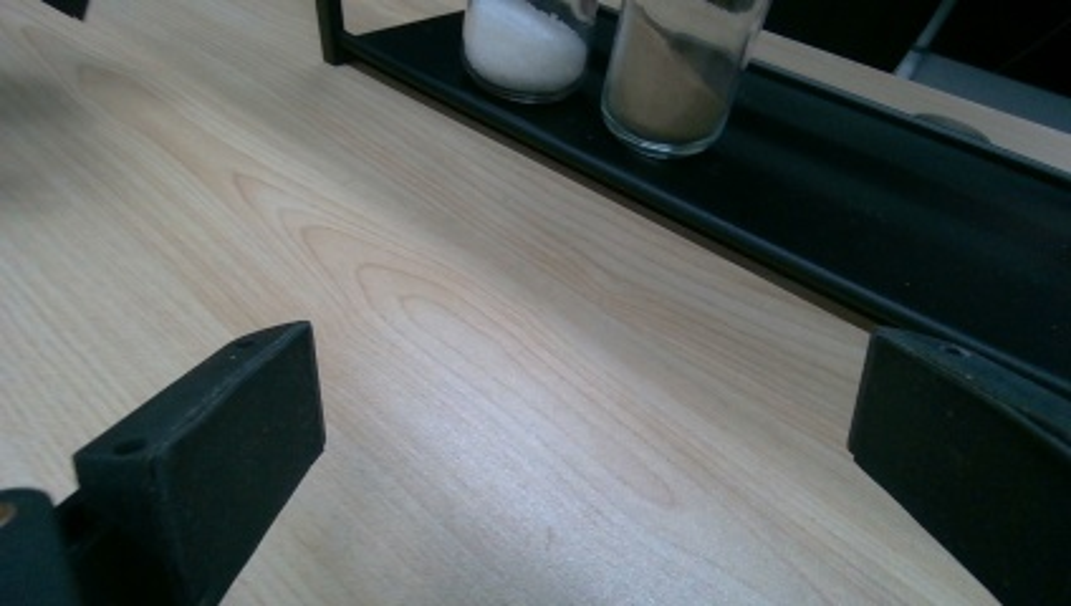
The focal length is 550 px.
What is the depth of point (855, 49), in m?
1.722
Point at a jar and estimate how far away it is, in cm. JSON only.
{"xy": [526, 36], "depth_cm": 25.4}
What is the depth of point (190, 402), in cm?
6.5
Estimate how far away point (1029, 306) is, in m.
0.211
